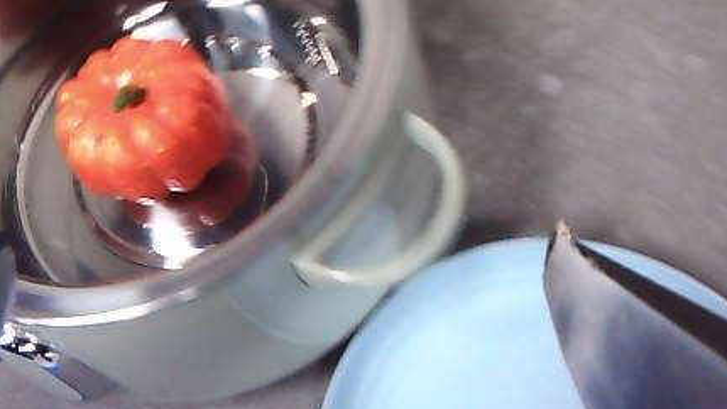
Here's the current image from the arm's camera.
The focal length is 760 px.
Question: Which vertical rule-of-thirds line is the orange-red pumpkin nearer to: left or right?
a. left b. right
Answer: a

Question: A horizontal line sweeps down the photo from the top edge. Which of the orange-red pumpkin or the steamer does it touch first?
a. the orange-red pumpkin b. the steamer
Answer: a

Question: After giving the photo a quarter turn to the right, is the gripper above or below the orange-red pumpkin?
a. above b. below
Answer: b

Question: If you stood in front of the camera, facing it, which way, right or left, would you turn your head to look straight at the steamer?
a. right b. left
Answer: a

